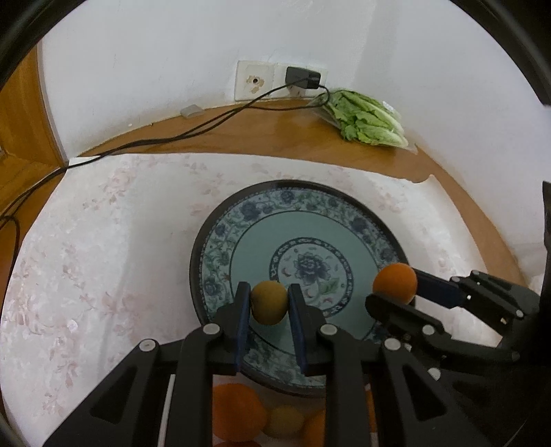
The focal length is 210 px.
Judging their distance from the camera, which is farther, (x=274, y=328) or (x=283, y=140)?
(x=283, y=140)

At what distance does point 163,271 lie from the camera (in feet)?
0.456

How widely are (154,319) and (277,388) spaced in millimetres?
87

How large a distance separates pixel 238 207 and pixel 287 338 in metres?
0.104

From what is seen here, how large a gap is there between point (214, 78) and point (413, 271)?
398 millimetres

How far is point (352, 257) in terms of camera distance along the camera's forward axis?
0.550 feet

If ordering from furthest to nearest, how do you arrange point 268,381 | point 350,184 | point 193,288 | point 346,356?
point 350,184 → point 193,288 → point 268,381 → point 346,356

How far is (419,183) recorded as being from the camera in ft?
0.969

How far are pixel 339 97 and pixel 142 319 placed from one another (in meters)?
0.446

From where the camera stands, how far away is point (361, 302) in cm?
14.4

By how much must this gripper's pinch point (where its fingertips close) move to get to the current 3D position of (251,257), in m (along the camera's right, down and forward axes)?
(-0.011, -0.018, 0.022)

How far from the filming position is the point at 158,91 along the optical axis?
9.78 inches

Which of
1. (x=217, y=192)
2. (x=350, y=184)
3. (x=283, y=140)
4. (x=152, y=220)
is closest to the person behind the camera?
(x=152, y=220)

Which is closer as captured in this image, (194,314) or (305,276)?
(194,314)

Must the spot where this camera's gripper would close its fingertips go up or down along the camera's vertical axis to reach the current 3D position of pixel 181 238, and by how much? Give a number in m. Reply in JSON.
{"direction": "up", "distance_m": 0.032}

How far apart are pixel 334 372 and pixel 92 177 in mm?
290

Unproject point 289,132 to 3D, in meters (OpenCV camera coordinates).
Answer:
(0.035, -0.162, 0.306)

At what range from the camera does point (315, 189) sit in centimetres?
19.4

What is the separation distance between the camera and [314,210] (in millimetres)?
190

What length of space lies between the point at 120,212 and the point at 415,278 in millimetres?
245

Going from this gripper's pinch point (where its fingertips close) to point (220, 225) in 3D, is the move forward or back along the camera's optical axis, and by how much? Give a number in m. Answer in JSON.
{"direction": "forward", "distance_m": 0.024}

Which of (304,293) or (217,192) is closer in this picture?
(304,293)

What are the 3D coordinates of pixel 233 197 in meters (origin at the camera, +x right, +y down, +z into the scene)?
(-0.027, -0.030, 0.167)

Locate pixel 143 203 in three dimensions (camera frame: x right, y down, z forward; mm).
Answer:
(-117, -29, 174)

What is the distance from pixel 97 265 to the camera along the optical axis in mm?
128

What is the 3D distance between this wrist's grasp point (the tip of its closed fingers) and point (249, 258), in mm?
30

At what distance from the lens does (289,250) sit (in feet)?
0.532
